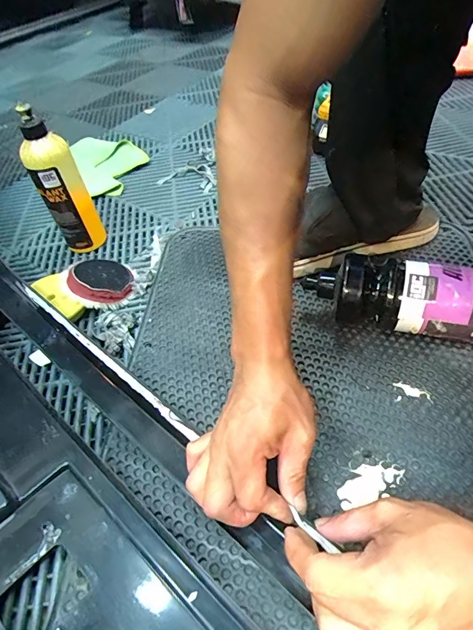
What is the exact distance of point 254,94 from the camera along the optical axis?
11.22 inches

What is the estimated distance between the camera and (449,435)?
371 mm

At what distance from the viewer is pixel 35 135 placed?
49.9cm

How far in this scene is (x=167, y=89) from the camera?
3.331 feet

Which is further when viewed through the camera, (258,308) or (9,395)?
(9,395)

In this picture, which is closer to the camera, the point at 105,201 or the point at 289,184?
the point at 289,184

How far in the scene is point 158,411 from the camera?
39.1cm

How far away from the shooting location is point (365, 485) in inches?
13.89

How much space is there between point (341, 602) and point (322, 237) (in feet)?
1.269

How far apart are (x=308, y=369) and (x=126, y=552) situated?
0.813 feet

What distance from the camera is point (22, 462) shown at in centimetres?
38.3

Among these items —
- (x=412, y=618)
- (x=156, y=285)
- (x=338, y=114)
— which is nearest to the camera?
(x=412, y=618)

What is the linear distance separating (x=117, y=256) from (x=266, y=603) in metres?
0.495

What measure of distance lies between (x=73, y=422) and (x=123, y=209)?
0.403m

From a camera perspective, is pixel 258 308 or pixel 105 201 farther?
pixel 105 201

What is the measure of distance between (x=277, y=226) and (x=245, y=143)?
67 millimetres

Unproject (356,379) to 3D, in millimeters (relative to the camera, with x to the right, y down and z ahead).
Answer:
(131, 70, 422)

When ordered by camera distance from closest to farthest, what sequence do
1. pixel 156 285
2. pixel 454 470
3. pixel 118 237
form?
pixel 454 470 < pixel 156 285 < pixel 118 237

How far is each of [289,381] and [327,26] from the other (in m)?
0.244

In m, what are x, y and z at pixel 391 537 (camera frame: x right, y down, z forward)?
(0.096, 0.138, 0.240)

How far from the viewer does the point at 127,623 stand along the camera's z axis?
294mm

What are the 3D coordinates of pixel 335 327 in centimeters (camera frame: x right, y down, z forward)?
(12.1, 1.5, 47.5)

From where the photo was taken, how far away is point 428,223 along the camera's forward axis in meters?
0.541
